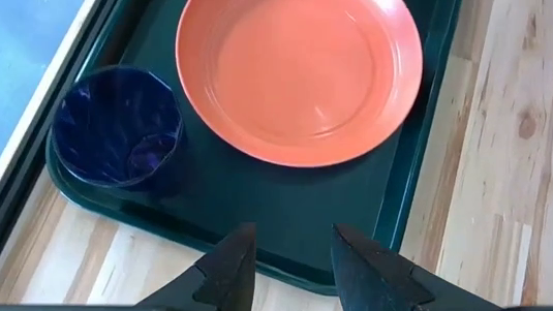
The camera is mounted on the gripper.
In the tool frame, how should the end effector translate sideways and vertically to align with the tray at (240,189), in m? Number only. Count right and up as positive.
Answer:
-0.038, -0.069
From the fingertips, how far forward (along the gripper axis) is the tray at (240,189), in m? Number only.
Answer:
0.219
